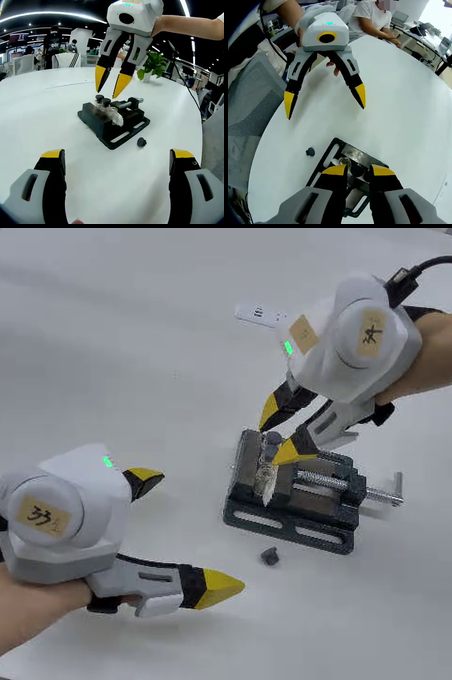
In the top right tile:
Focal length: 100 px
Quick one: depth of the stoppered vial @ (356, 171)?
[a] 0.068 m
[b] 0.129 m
b

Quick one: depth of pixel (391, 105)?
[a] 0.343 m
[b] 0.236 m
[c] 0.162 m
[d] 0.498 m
b

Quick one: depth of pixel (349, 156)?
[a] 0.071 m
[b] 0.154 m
b

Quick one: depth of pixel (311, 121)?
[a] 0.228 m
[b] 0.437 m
a

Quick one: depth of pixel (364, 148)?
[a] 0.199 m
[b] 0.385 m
a

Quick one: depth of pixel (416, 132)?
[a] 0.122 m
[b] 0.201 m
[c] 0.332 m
b

